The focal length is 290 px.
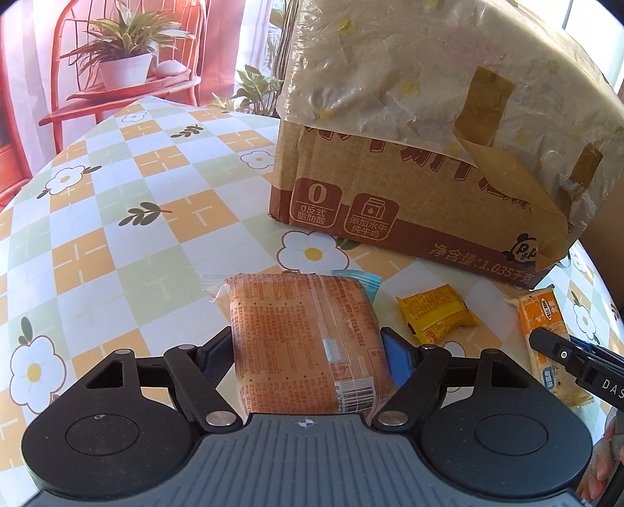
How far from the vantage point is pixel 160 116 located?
364 mm

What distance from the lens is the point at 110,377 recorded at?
0.075 metres

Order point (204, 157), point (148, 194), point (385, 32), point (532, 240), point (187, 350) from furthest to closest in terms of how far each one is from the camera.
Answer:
point (204, 157)
point (148, 194)
point (532, 240)
point (385, 32)
point (187, 350)

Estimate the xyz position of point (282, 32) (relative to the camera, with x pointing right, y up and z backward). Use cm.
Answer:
(-7.6, 70.9, -68.6)

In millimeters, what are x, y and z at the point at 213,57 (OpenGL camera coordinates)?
(-260, 570, -630)

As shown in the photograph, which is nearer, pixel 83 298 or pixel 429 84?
pixel 429 84

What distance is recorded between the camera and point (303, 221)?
0.234 m

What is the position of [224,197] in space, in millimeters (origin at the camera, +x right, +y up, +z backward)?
(-76, 62, -258)

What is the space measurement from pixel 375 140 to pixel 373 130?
0.42 inches

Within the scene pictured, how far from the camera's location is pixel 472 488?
0.115 feet

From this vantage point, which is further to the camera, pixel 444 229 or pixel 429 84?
pixel 444 229

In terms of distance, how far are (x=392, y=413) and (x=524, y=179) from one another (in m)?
0.198

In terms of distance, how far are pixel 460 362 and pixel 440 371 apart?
1.6cm

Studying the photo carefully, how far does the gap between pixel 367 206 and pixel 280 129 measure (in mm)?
85

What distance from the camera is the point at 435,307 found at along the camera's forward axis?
20.1cm

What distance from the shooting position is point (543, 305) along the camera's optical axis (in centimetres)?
19.4

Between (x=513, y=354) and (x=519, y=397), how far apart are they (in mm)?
188

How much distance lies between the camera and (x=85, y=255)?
0.186 m

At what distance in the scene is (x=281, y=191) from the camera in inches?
8.52

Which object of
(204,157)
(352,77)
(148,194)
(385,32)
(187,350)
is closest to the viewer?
(187,350)

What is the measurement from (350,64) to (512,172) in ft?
0.434

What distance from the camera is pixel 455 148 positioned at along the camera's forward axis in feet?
0.526

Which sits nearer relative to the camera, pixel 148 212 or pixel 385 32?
pixel 385 32
